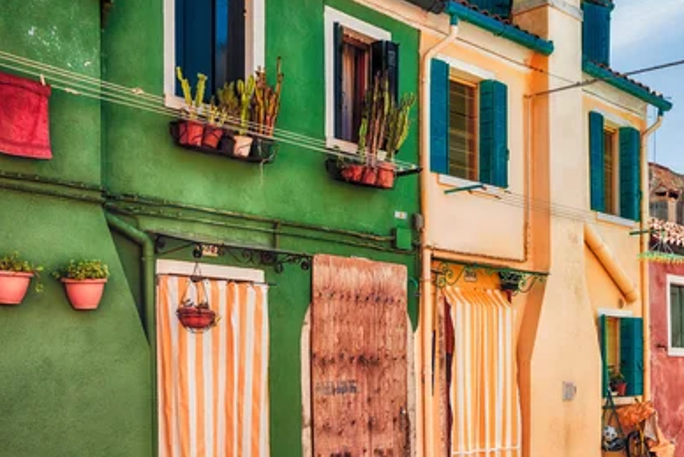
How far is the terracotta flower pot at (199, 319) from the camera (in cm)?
764.8
